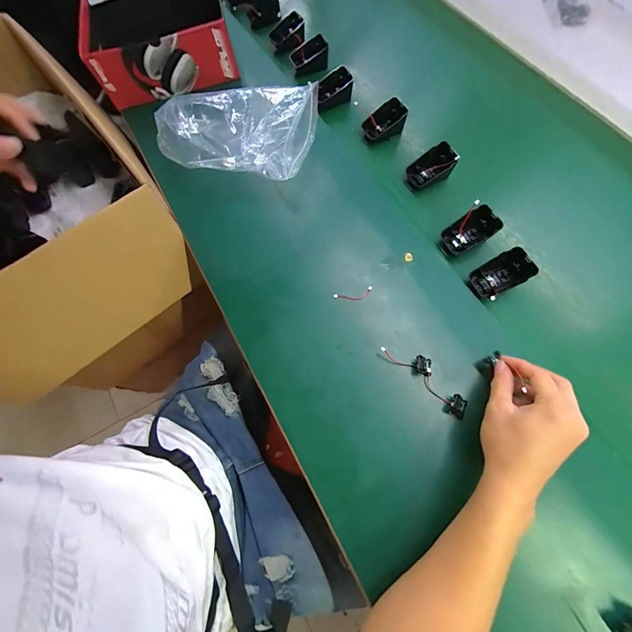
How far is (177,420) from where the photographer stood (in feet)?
1.525

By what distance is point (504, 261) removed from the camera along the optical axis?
38.6 centimetres

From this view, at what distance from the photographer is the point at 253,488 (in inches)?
16.67

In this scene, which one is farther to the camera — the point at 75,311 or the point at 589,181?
the point at 589,181

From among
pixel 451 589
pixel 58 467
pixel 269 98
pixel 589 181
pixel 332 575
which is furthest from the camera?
pixel 589 181

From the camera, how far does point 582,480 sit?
23.27 inches

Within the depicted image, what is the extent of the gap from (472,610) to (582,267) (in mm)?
814

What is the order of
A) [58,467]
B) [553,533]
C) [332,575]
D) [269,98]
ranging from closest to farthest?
1. [58,467]
2. [332,575]
3. [269,98]
4. [553,533]

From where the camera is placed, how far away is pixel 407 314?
38.8 cm

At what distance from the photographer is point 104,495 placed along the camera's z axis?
30.5 cm

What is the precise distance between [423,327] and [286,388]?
0.622 ft

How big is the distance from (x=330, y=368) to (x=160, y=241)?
1.048 feet

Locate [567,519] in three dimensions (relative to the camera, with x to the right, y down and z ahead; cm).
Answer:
(48.3, 39.1, 57.3)

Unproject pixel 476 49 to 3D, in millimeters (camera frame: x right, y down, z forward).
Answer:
(456, -756, 844)

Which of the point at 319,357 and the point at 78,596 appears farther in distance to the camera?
the point at 319,357

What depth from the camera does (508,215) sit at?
81.2 cm

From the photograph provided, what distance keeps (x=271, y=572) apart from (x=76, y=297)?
487 millimetres

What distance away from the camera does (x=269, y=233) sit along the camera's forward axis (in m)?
0.533

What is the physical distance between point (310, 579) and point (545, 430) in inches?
13.27

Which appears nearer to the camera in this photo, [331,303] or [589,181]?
[331,303]

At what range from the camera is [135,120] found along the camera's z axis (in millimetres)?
604

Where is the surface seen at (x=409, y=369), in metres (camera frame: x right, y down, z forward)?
(0.115, 0.066, 0.367)

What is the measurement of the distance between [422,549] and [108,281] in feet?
1.774
